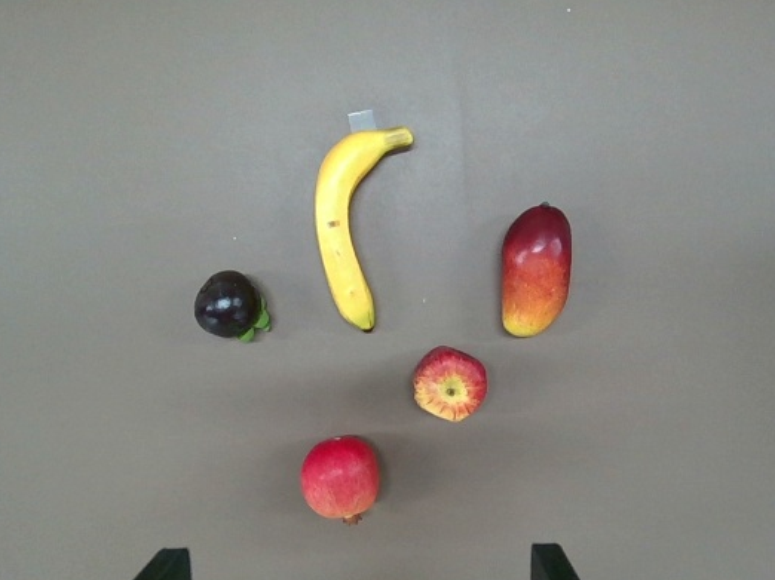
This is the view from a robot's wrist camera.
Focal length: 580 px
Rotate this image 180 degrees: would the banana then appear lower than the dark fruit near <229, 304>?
yes
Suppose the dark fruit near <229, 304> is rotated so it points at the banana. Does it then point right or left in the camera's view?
right
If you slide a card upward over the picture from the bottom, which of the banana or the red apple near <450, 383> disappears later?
the banana
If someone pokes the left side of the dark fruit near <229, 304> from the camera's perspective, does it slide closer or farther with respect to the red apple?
closer
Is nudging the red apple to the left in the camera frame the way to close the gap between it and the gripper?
yes
